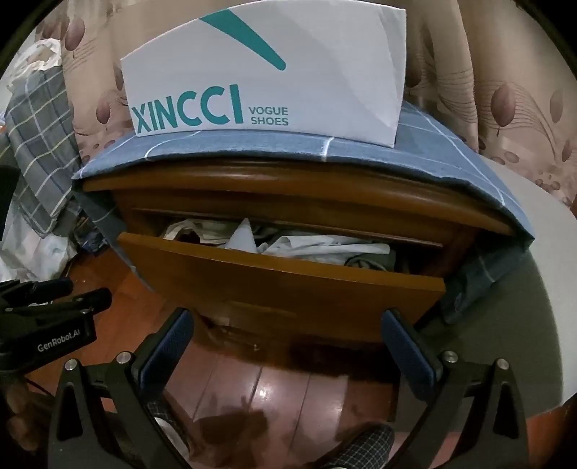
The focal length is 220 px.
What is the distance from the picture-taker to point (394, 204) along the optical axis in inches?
5.21

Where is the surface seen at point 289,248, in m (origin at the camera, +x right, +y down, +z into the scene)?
(0.001, 0.003, 0.186)

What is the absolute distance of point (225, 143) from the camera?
0.432 ft

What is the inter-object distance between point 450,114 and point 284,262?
1.181ft

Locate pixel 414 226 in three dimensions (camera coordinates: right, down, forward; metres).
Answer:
(0.116, -0.017, 0.180)

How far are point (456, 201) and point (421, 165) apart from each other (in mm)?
46

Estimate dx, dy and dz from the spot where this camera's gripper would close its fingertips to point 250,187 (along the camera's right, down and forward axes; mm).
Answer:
(-27, -76, 19)

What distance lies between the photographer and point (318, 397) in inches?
16.48

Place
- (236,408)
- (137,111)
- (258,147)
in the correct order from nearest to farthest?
(258,147), (137,111), (236,408)

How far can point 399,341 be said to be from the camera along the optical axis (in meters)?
0.087

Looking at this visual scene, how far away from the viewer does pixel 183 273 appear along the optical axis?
0.239m

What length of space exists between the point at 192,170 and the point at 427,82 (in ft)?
1.636

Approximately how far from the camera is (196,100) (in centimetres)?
16.1

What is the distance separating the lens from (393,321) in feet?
0.311

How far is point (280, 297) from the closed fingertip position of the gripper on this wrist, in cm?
9.7

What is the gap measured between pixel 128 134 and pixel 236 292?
0.903 ft

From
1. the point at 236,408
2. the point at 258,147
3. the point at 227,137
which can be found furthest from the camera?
the point at 236,408

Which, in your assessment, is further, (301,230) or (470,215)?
(301,230)

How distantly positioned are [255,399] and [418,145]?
0.544m

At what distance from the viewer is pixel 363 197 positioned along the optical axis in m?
0.135

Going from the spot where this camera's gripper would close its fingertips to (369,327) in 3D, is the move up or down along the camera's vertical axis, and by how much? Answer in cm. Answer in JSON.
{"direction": "down", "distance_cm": 6.1}

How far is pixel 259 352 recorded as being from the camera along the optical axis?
19.73 inches

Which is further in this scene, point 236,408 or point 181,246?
point 236,408

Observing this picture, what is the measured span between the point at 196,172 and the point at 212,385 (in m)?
0.497

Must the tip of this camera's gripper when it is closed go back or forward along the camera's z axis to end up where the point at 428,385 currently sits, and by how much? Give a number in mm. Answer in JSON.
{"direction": "back", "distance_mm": 72}

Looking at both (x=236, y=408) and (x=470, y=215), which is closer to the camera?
(x=470, y=215)

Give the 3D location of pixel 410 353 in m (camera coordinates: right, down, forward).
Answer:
(0.052, 0.045, 0.075)
